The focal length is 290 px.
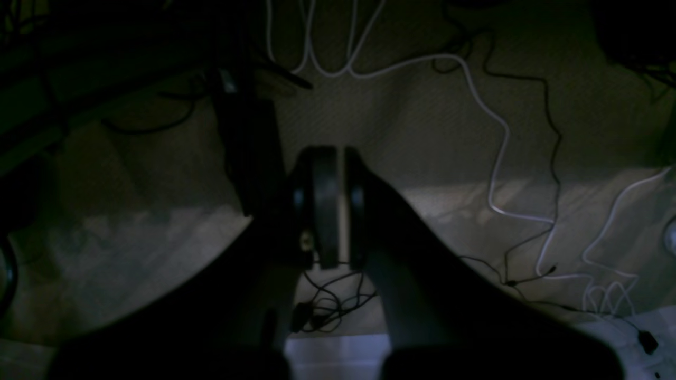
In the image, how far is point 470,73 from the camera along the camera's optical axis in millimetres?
390

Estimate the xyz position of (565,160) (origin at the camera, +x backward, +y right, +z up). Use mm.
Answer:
(-463, 365, 49)

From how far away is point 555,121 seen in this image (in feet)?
1.414

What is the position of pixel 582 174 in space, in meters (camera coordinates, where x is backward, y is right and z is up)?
(-0.476, 0.405, 0.027)

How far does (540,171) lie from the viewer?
470 mm

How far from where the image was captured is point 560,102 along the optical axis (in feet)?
1.368

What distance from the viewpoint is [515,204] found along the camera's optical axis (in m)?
0.498

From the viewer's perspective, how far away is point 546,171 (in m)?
0.471

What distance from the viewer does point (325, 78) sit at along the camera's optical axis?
38.1cm

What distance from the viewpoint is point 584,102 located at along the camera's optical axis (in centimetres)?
41.9

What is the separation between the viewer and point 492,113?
0.417 m
